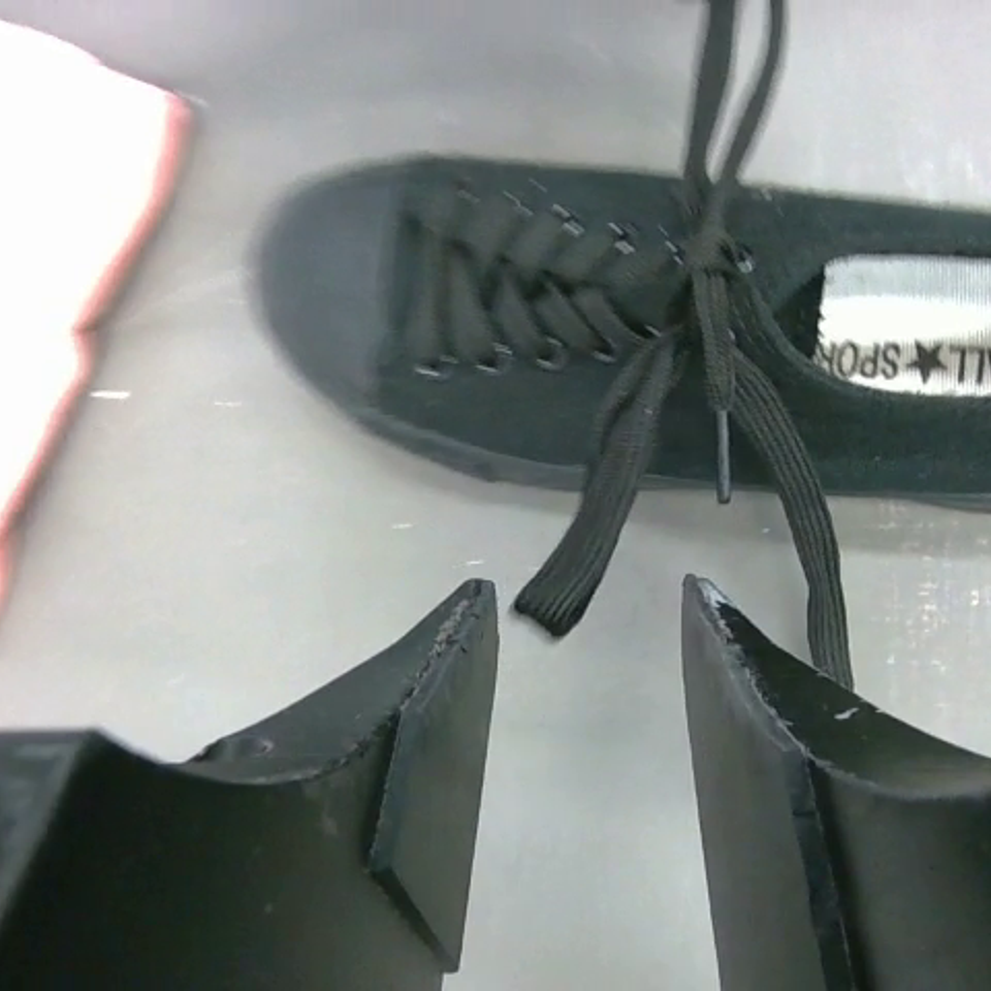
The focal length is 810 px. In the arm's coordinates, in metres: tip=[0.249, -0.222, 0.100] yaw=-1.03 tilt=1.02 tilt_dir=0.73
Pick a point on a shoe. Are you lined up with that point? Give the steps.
Shoe: at (525, 321)
Going straight down, the gripper lands at: (585, 600)
Error right in the image ≈ -0.027 m
Error up in the image ≈ 0.068 m
Image right, in the arm's axes = (cos(yaw), sin(yaw)) = (cos(-1.03), sin(-1.03)) = (0.515, -0.857)
Image up, in the arm's axes = (-sin(yaw), cos(yaw)) = (0.857, 0.515)
Move = error right × image right + error up × image up = -0.027 × (0.515, -0.857) + 0.068 × (0.857, 0.515) = (0.044, 0.058) m
New position = tip + move = (0.249, -0.222) + (0.044, 0.058) = (0.293, -0.164) m
Distance to move = √(0.044² + 0.058²) = 0.073 m
Lined up (within 0.02 m)? 0.073 ≥ 0.02, so no
